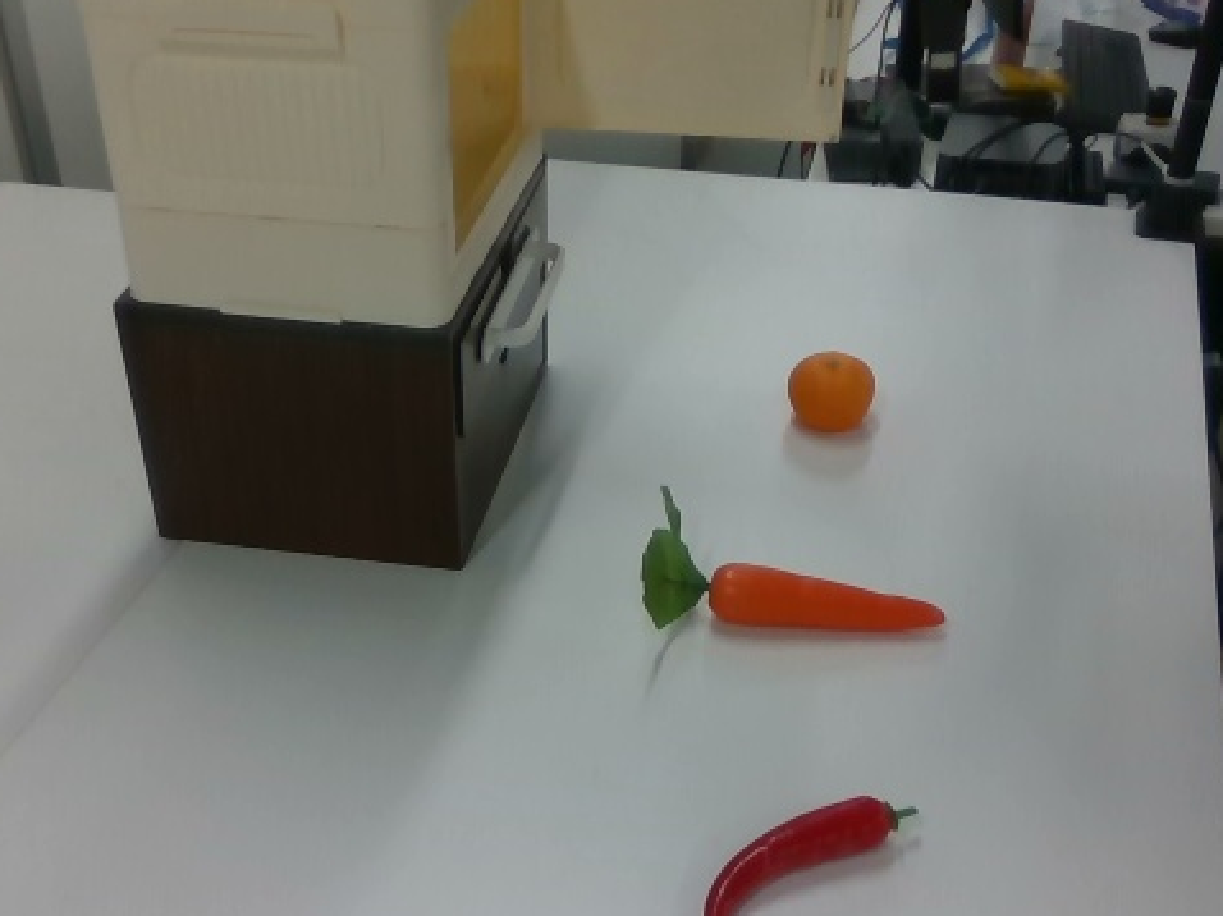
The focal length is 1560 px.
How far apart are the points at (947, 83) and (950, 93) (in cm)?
0.8
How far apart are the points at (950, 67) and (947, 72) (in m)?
0.004
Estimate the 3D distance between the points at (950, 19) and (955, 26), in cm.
0.9
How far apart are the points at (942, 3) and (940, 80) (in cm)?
7.4
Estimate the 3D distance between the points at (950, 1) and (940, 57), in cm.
6.4
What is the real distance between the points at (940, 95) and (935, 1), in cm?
9.2
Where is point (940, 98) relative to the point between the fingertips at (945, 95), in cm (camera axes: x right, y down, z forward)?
-0.5, 0.3, -0.5
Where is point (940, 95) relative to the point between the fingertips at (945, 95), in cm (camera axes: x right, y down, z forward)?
-0.5, 0.2, -0.6
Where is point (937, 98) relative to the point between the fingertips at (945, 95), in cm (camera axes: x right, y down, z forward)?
-0.7, 0.3, -0.5
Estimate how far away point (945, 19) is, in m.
1.03
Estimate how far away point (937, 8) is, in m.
1.03
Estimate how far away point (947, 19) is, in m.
1.03
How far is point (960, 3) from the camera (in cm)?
101.4
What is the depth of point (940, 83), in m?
1.08
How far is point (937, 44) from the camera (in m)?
1.06
